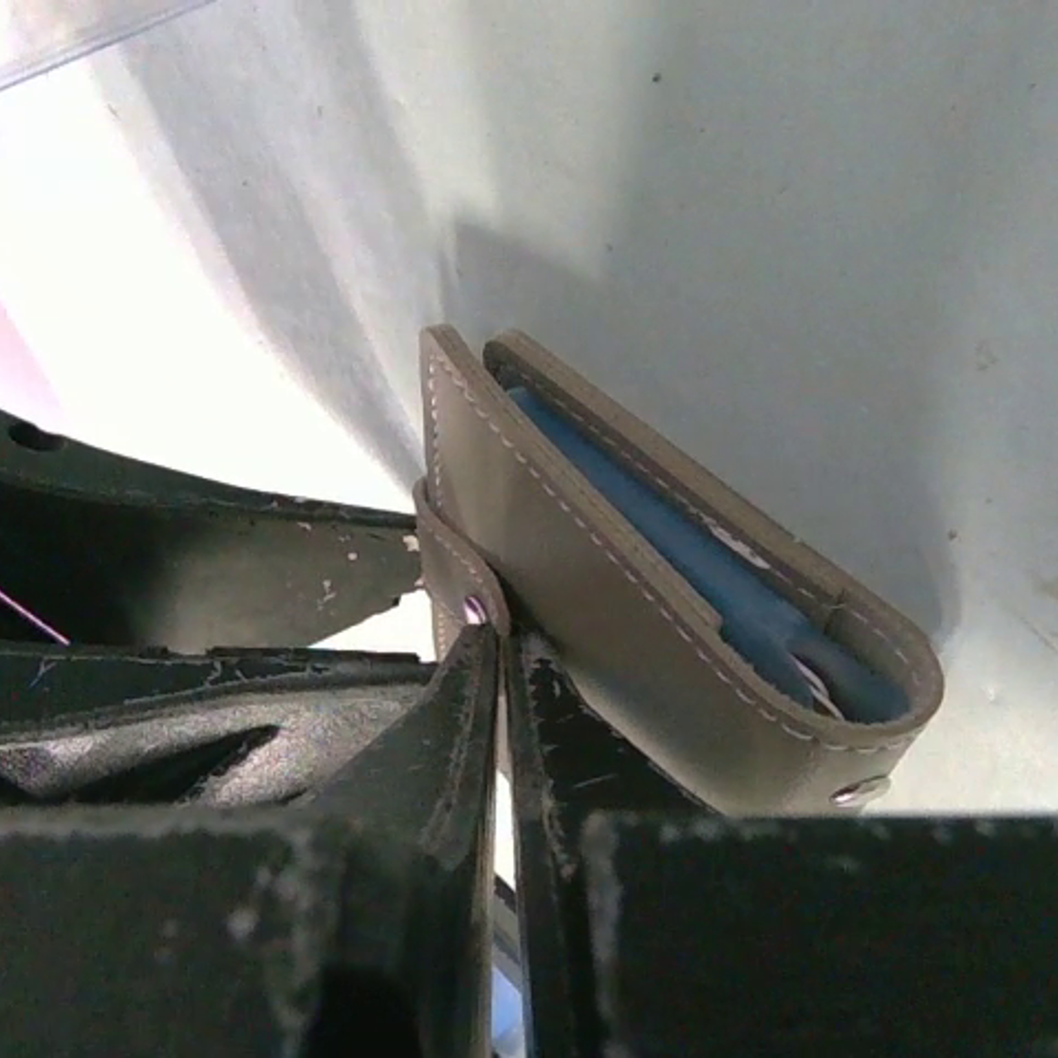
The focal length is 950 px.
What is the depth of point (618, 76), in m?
0.09
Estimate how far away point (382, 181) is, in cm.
13.4
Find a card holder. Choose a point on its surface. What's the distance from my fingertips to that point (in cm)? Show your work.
Where the fingertips would meet: pixel (504, 642), depth ≈ 14.9 cm
Card holder: pixel (743, 660), depth ≈ 10.3 cm
Ahead = object depth - fingertip depth = 10.3 - 14.9 = -4.6 cm
Right of the fingertips ≈ 2.6 cm
Down from the fingertips ≈ -0.3 cm
Total distance = sqrt(ahead^2 + right^2 + down^2) = sqrt((-4.6)^2 + 2.6^2 + (-0.3)^2) = 5.3 cm
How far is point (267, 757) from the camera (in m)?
0.15
